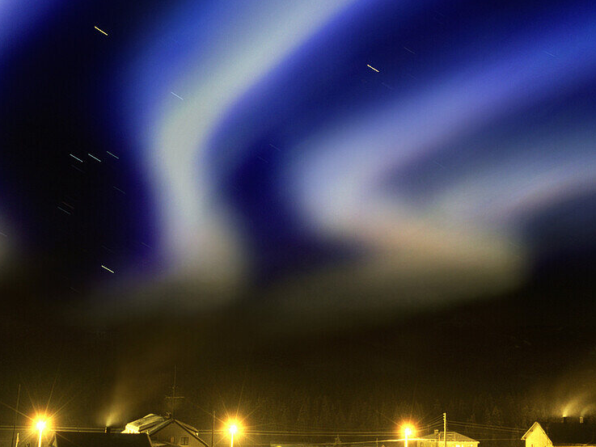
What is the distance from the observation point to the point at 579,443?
6345 centimetres

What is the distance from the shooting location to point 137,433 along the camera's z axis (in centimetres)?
4437

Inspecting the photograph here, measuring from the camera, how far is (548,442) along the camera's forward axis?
6372 cm

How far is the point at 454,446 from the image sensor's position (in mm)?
75376

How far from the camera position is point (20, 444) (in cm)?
6398

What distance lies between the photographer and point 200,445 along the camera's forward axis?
48.9 m

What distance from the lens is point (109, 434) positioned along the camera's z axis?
43258 millimetres

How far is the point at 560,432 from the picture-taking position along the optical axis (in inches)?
2555

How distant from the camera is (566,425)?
6621cm
